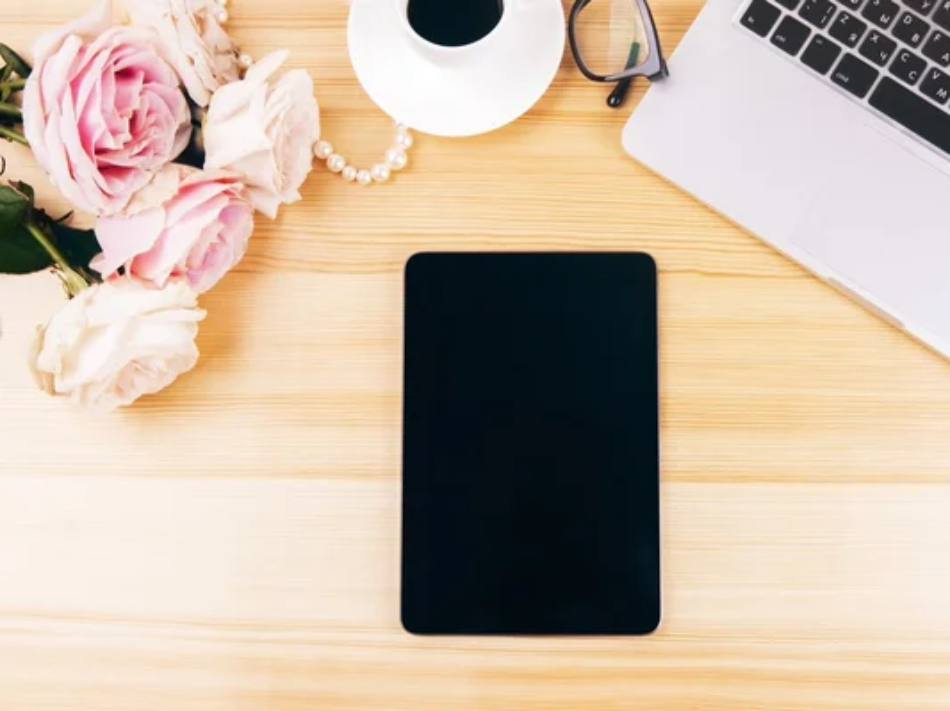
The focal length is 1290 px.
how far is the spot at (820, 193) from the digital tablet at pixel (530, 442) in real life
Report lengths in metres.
Measured point to point, the digital tablet at pixel (530, 442) and the spot at (820, 193) are 0.196 m apart.
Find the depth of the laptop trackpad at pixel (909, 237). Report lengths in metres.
Along the camera's viewing axis, the laptop trackpad at pixel (909, 237) is 0.662 m out.
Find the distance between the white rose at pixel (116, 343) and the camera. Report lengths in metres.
The depth of the white rose at pixel (116, 343) is 0.596 m.
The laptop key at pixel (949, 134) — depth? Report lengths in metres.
The camera is separated from the laptop key at pixel (949, 134) by 0.658 m.
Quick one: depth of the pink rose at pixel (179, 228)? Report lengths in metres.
In camera coordinates, the pink rose at pixel (179, 228) has a depth of 0.608 m.
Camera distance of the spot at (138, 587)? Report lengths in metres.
Relative to the camera, the spot at (138, 587) sits at a depth of 0.667 m.
